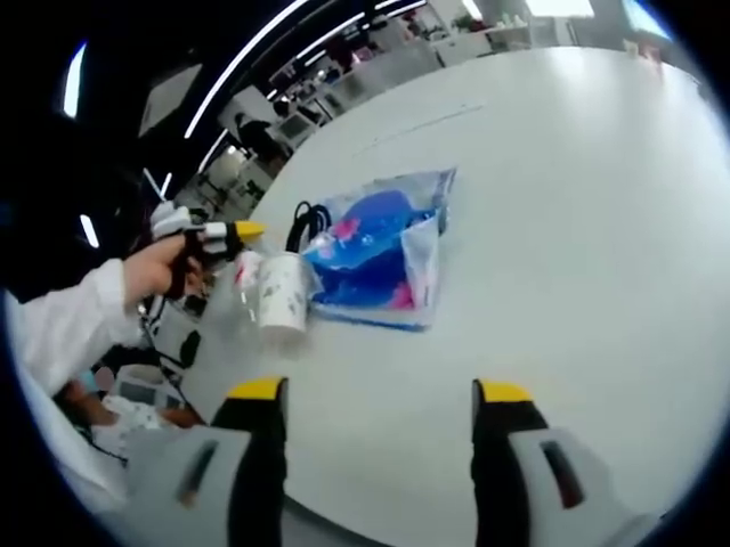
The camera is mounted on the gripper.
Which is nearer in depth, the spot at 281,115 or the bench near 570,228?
bench near 570,228
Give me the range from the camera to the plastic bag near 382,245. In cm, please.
19.3
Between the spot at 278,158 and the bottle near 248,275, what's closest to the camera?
bottle near 248,275
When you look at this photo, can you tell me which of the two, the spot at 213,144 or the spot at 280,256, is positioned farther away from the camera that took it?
spot at 213,144
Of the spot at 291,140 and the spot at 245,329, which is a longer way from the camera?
spot at 291,140
